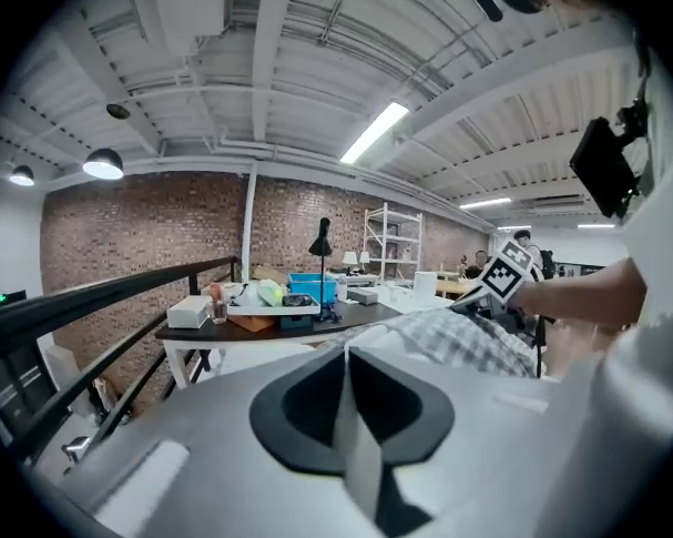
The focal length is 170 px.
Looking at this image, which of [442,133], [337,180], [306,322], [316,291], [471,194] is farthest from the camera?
[471,194]

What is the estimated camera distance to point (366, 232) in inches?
127.12

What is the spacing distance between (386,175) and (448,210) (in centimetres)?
270.0

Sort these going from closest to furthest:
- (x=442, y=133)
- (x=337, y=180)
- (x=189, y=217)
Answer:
(x=442, y=133) < (x=189, y=217) < (x=337, y=180)

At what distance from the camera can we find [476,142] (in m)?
1.774

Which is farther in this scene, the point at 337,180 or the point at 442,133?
the point at 337,180

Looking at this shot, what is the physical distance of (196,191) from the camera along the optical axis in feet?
7.019

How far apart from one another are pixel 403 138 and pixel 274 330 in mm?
2414

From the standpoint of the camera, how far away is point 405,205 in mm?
3671

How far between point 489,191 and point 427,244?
2237mm

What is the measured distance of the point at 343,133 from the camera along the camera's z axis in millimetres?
2176

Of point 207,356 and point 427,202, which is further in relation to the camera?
point 427,202

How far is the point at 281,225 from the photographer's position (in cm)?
271.6

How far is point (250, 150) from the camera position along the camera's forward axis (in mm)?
2051

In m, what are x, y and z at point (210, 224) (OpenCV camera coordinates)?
(-2.037, -0.703, 2.292)

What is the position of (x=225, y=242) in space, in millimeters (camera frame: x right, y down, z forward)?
(-1788, -422, 2413)

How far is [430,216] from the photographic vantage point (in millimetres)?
4027

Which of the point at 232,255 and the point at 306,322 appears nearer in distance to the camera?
the point at 306,322

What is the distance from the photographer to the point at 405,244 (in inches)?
144.66

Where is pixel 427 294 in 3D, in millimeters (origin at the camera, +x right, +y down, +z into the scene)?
(609, 174, 1037)

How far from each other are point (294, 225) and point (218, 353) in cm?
217.7

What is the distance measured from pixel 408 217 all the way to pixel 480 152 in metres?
1.817

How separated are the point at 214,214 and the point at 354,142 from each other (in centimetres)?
234.5
